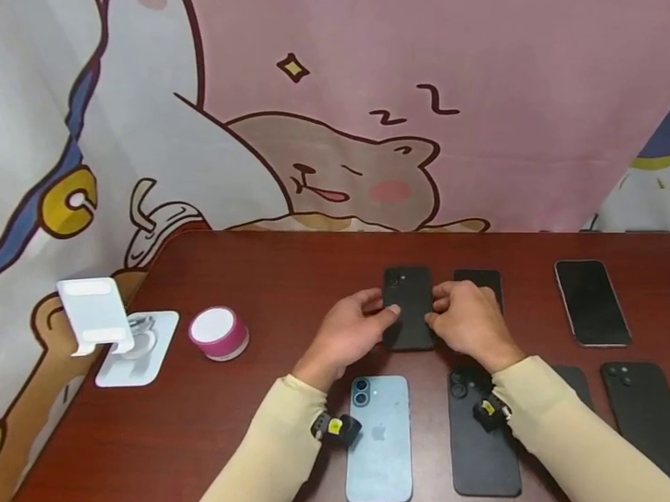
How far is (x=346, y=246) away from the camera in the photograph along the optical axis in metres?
0.735

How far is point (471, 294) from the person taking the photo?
19.93 inches

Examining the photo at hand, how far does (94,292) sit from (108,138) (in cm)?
22.1

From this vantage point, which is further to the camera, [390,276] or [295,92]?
[390,276]

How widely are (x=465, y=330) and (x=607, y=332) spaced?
0.222 metres

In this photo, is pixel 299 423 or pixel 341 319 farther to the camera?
pixel 341 319

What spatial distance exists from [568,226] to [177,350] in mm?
622

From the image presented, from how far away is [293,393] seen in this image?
0.458 m

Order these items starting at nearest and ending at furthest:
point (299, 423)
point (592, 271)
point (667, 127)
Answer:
point (299, 423) → point (667, 127) → point (592, 271)

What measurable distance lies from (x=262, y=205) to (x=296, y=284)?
0.159 meters

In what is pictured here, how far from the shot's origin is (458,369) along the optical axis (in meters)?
0.546

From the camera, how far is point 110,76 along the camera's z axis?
541mm

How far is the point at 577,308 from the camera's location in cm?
57.2

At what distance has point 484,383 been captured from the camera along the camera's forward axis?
0.525m

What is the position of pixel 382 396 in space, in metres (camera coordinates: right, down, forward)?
(0.059, 0.196, 0.544)

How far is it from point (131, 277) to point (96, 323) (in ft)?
0.615

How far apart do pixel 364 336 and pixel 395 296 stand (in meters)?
0.151

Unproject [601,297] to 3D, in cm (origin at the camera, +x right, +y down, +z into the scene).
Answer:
(37.1, 7.4, 57.3)

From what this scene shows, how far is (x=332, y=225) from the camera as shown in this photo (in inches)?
29.26

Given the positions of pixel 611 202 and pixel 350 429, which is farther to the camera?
pixel 611 202

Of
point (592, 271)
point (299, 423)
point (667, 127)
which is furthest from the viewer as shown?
point (592, 271)

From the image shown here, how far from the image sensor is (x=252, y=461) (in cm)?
44.1

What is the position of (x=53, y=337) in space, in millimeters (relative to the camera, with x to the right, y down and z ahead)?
(-329, 111, 575)
